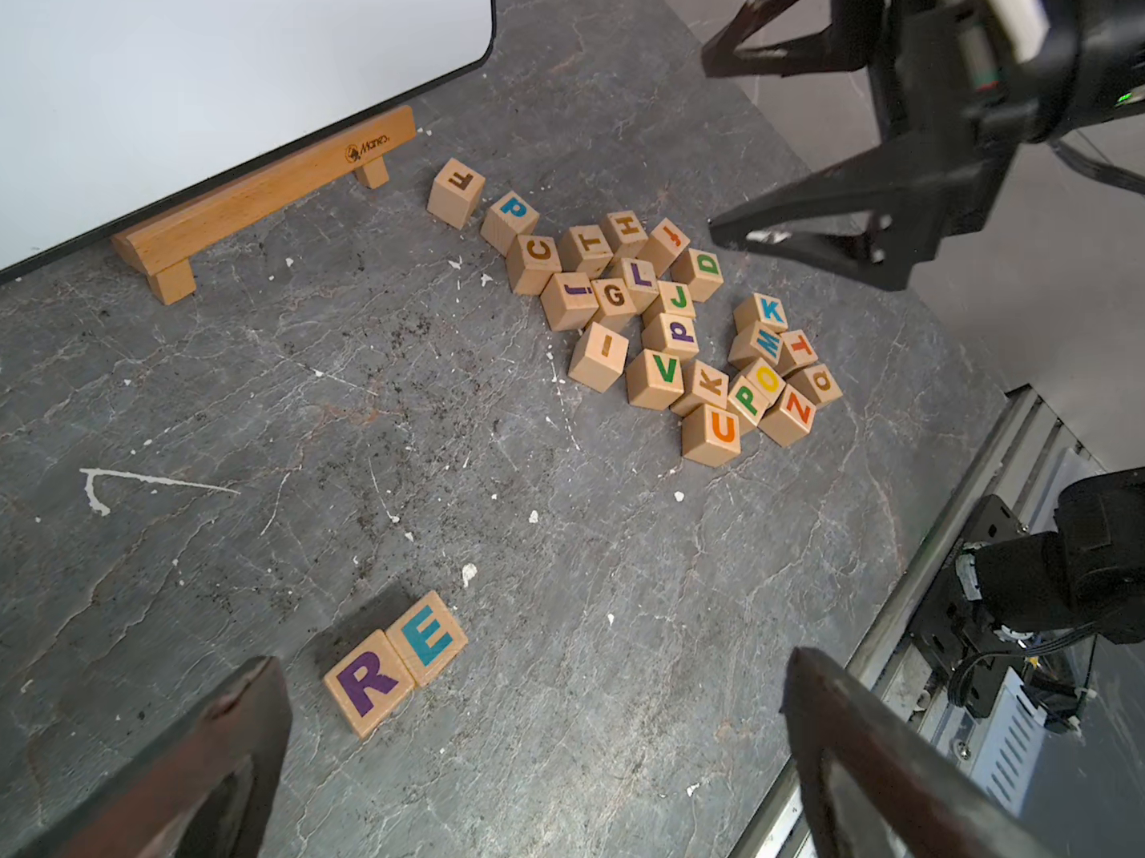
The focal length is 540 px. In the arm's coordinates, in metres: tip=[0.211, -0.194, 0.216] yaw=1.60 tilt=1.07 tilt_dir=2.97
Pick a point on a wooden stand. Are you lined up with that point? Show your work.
Wooden stand: at (159, 243)
Going straight down, the gripper lands at: (387, 726)
Offset right in the picture: about -0.145 m
Offset up in the picture: about 0.187 m
Picture right, in the arm's axes = (cos(yaw), sin(yaw)) = (cos(1.60), sin(1.60)) = (-0.029, 1.000)
Picture up, in the arm's axes = (-sin(yaw), cos(yaw)) = (-1.000, -0.029)
Move = offset right * picture right + offset up * picture up = -0.145 * (-0.029, 1.000) + 0.187 * (-1.000, -0.029) = (-0.183, -0.150) m
Target = tip + move = (0.211, -0.194) + (-0.183, -0.150) = (0.028, -0.344) m
Length of the move = sqrt((-0.183)^2 + (-0.150)^2) = 0.237 m
Lined up (within 0.02 m)? 0.237 >= 0.02, so no
